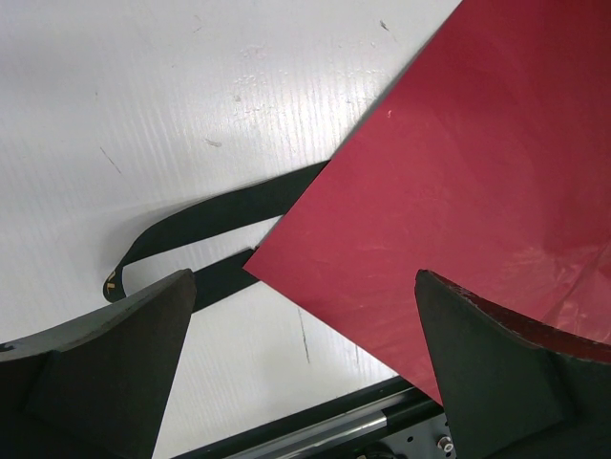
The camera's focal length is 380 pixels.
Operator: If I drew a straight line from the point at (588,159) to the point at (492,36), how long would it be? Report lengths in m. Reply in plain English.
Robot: As the crow flies, the point at (588,159) to the point at (492,36) is 0.146 m.
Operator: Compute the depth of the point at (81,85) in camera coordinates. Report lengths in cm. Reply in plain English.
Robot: The point at (81,85) has a depth from the camera of 19.2 cm.
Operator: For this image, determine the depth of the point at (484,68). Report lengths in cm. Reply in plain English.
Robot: The camera sees the point at (484,68) at a depth of 26.2 cm.
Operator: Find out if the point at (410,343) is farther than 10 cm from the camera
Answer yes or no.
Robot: Yes
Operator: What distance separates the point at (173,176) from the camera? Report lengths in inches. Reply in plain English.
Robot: The camera sees the point at (173,176) at a depth of 8.6 in.
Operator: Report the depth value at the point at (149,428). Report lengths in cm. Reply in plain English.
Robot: The point at (149,428) has a depth from the camera of 10.8 cm.
